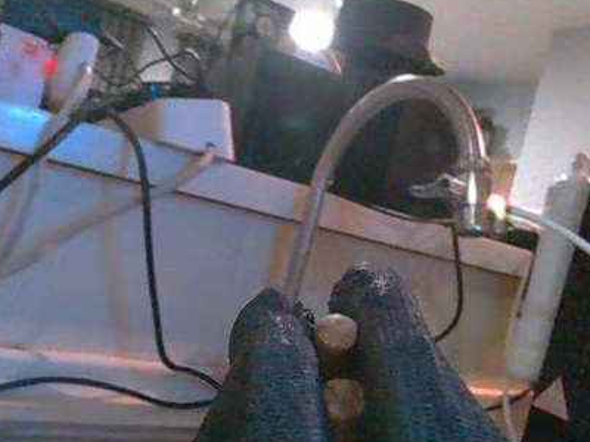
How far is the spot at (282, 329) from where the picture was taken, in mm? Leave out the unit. 81
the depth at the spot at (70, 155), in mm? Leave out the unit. 477
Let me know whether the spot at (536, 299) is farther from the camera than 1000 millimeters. No
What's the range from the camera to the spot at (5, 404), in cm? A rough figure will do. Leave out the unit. 46
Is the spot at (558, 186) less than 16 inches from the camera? No
